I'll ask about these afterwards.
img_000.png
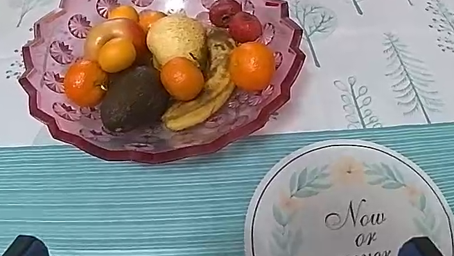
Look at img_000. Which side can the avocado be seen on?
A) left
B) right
A

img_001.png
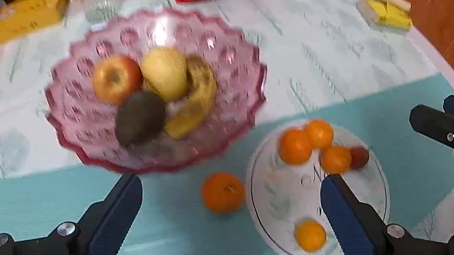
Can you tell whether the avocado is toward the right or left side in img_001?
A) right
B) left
B

